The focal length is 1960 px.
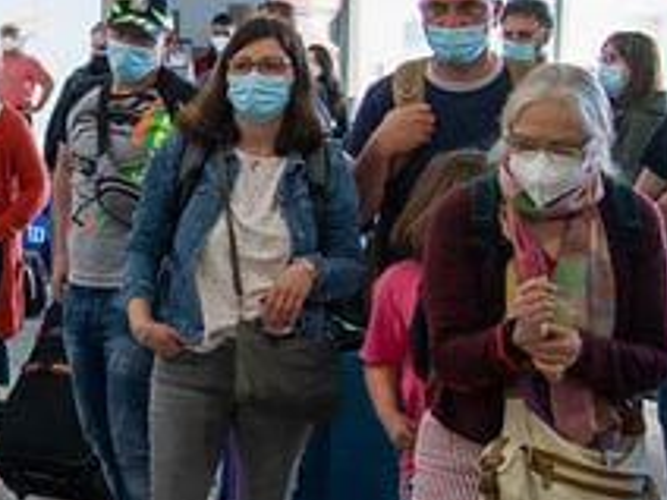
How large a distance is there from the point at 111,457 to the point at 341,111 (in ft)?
12.4

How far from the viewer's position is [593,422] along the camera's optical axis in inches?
133

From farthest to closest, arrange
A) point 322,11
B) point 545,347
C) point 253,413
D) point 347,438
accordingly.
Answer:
point 322,11 > point 347,438 > point 253,413 > point 545,347

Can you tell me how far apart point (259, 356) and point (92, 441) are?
1603mm

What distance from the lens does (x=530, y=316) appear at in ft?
10.5

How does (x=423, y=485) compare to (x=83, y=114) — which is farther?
(x=83, y=114)

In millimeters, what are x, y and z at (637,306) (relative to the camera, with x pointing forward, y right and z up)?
(3441, 516, -97)

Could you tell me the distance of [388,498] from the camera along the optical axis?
5.54m

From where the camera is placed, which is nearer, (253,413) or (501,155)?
(501,155)

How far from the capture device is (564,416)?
335cm

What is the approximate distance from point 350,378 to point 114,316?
27.2 inches

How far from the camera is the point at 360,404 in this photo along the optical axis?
5520 millimetres

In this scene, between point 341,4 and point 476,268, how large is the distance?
16693mm

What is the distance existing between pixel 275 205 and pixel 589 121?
1093 mm

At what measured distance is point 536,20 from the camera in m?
5.96

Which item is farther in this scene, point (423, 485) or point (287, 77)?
point (287, 77)

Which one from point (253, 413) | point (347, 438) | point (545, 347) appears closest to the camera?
point (545, 347)

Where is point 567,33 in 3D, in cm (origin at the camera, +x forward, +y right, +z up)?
(2046, 237, 222)

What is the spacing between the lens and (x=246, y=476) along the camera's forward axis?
4.26m

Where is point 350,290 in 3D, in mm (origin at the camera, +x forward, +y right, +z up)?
(4275, 36, -89)

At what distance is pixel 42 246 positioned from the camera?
40.8 ft

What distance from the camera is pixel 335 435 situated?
5504 millimetres

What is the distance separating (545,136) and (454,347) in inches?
15.2
